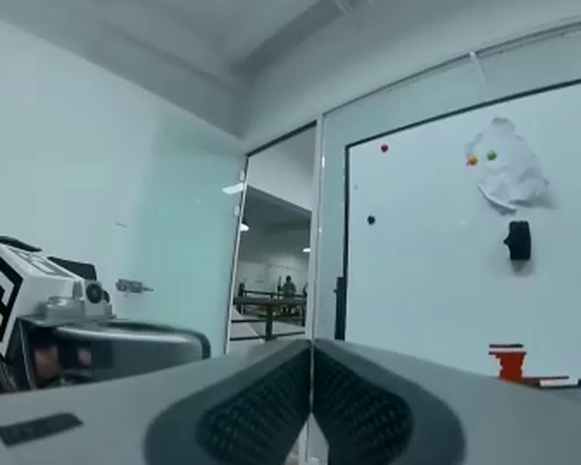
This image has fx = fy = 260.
What's farther from the viewpoint: the spot at (524, 338) or the spot at (392, 241)?

The spot at (392, 241)

Tell me if the spot at (369, 262) is farther away than the spot at (454, 195).

Yes

depth of the spot at (504, 195)
[meters]

0.606 metres

Measure how much further back the spot at (362, 204) is relative to the spot at (507, 181). [meters]

0.355 metres

How far is the spot at (507, 181) away from the spot at (369, 262), in meters?

0.506 metres

Next, the distance between the spot at (504, 195) and the spot at (524, 338). [meters]

0.393 metres

